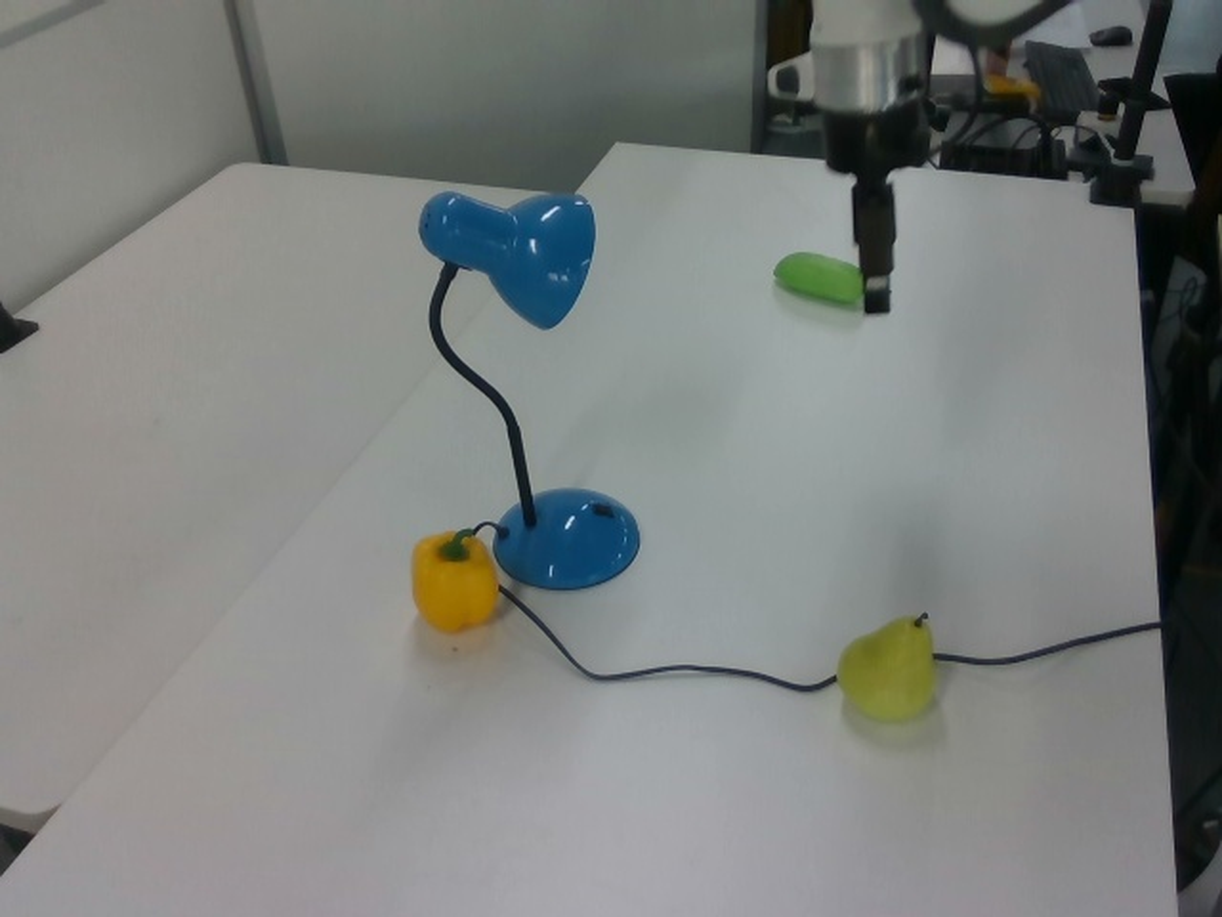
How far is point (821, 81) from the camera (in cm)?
90.6
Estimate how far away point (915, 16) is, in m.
0.873
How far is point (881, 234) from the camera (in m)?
0.912
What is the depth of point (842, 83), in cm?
89.0
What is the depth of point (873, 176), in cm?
92.3
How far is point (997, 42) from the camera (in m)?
0.787
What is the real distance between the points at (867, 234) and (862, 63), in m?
0.127
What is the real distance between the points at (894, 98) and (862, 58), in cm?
4.0
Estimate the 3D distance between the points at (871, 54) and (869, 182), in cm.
10.0
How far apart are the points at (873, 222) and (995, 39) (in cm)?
16.9
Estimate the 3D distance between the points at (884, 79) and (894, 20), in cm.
4.2
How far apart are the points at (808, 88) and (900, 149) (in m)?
0.088
